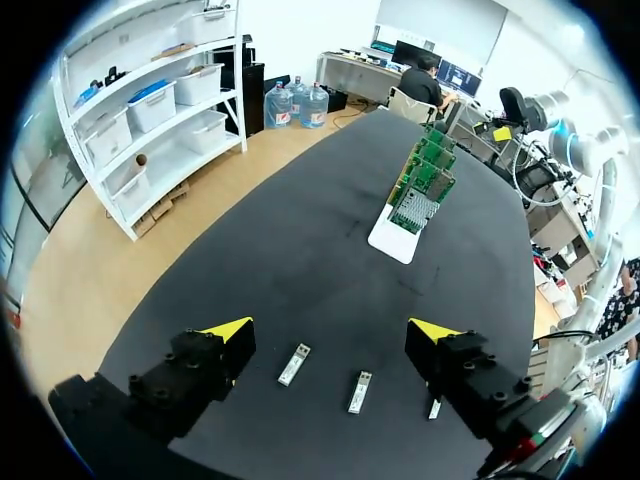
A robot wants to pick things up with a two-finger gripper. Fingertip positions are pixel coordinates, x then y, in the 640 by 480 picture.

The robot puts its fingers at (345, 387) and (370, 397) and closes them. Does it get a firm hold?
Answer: Yes

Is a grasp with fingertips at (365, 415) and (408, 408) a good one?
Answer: No

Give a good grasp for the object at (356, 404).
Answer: [[344, 389], [373, 395]]

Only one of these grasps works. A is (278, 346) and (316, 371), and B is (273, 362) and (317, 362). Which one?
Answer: A

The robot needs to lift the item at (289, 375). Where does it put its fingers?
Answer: [[281, 357], [307, 372]]

